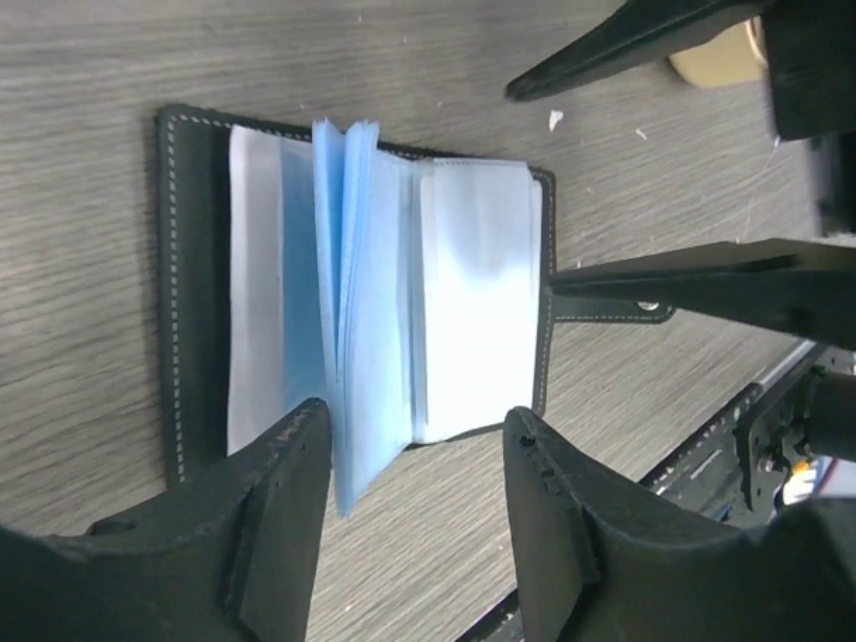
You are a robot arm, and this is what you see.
how much distance between gripper fingers and the black card holder at pixel 194,127
In cm, please.
9.3 centimeters
